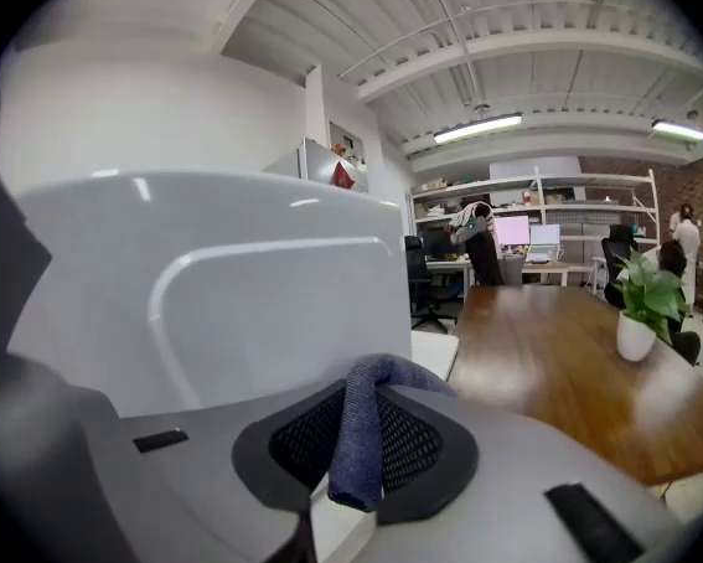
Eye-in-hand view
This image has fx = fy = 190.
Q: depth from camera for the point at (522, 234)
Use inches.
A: 68.7
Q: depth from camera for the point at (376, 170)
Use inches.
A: 74.3
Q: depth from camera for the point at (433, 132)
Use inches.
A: 98.1
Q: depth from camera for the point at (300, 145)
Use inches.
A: 28.1
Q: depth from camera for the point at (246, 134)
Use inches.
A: 41.0
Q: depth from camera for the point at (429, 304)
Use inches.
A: 84.6
